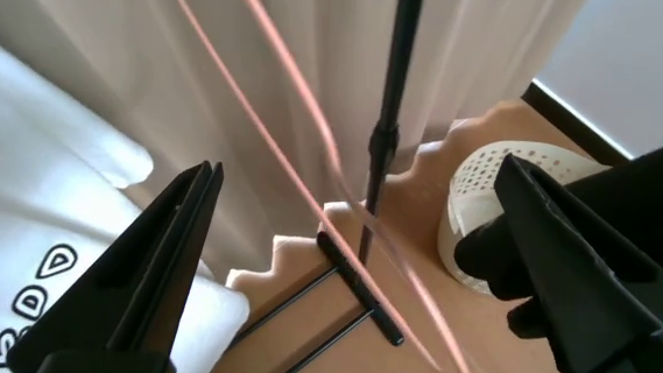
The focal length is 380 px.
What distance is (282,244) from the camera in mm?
1257

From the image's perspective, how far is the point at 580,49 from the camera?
3.944 feet

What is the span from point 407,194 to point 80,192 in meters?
1.084

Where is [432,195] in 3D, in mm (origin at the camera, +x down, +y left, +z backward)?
(30, -352, -1331)

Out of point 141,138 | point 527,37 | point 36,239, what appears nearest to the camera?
point 36,239

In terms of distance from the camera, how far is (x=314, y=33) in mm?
637

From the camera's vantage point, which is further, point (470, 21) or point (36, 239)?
point (470, 21)

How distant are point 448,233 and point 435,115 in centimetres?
37.4

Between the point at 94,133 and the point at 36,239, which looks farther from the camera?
the point at 94,133

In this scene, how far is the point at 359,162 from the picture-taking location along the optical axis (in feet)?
3.407

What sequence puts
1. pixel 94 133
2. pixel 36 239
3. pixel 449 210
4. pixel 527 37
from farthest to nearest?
1. pixel 527 37
2. pixel 449 210
3. pixel 94 133
4. pixel 36 239

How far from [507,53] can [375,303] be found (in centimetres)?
83.5

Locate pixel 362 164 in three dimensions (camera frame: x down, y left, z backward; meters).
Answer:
(-0.060, -0.086, -1.051)

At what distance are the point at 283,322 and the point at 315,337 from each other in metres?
0.105

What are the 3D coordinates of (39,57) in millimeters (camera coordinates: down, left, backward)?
(-116, 263, -339)

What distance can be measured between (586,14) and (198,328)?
133.2 cm

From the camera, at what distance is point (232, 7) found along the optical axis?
0.447m

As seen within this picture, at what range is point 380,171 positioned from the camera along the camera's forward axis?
1.607 ft

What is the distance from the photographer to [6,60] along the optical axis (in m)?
0.311

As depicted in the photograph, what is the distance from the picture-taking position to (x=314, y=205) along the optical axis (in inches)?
39.84

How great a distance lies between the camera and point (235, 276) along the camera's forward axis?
1209 millimetres

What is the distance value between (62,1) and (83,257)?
9.10 inches
